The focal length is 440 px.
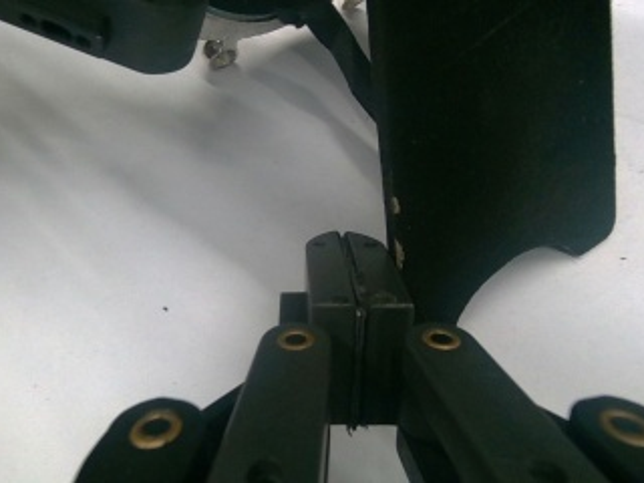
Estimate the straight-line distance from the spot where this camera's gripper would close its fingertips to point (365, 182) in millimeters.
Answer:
32

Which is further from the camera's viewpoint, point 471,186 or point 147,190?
point 147,190

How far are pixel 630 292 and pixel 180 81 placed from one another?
154 mm

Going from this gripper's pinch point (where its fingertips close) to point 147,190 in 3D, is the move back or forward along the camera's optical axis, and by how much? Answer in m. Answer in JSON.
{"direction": "forward", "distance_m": 0.020}

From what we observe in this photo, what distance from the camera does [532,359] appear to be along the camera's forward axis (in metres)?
0.106

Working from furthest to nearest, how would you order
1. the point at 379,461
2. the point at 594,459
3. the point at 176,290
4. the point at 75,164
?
the point at 75,164
the point at 176,290
the point at 379,461
the point at 594,459

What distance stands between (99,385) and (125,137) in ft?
0.266

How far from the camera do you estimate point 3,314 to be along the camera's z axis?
0.373 ft

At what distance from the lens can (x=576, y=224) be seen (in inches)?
4.62

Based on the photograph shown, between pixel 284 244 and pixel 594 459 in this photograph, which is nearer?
pixel 594 459

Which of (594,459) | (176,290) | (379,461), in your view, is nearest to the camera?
(594,459)

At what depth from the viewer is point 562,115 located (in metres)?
0.104

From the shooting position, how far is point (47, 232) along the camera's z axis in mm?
126

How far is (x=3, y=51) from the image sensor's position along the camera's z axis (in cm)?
16.8

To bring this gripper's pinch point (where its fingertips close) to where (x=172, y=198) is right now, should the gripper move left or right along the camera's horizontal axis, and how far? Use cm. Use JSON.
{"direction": "left", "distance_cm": 5.0}

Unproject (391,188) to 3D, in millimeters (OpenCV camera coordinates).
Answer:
(14, -11, 87)

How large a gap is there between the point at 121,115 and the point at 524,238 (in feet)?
0.438

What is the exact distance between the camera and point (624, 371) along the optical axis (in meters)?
0.104

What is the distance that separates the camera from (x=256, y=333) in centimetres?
11.0

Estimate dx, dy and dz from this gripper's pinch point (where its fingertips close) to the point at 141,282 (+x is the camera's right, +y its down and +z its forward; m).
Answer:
(-0.054, 0.005, 0.005)

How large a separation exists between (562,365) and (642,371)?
0.018 meters

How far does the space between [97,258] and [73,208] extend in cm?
2.1

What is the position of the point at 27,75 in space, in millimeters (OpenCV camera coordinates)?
(-112, -63, 161)

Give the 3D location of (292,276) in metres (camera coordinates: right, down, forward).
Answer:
(-0.008, 0.009, 0.118)

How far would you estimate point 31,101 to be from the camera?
153 mm

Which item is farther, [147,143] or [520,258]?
[147,143]
